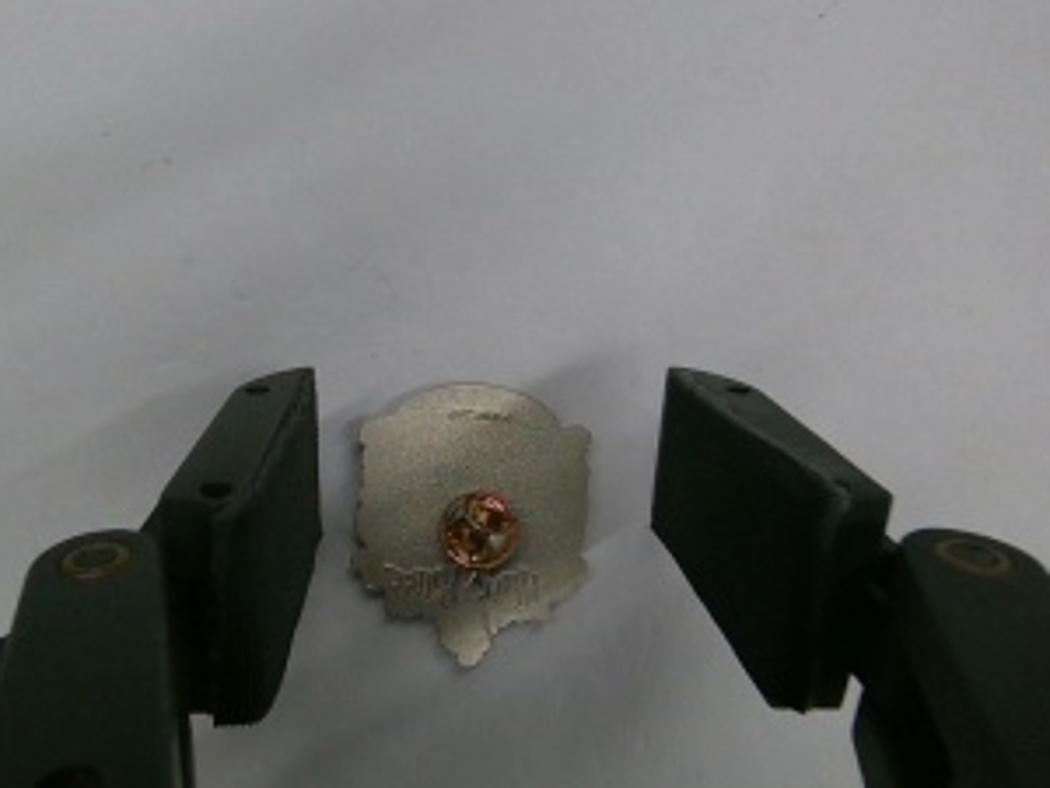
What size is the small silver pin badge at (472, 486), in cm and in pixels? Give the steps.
Actual span ≈ 4.2 cm
Edge pixels: (468, 663), (475, 387)
Span in the image = √((475 − 468)² + (663 − 387)²) = 276 px
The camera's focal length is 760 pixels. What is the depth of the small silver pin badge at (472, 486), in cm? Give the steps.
Depth = focal length × actual span / span in the image = 760 × 4.2 / 276 = 11.6 cm
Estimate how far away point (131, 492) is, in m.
0.114
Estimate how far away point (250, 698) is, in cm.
7.3
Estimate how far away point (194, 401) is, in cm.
11.5
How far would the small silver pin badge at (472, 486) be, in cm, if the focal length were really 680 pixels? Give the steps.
Depth = focal length × actual span / span in the image = 680 × 4.2 / 276 = 10.3 cm
